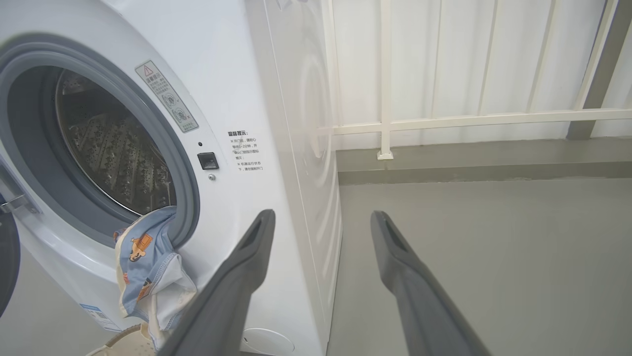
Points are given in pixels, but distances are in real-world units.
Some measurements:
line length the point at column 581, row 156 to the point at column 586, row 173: 8 centimetres.
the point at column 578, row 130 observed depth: 106 centimetres.
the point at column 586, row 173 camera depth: 93 centimetres.
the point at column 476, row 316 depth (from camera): 55 centimetres.
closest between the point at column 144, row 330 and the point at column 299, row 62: The point at column 299, row 62.
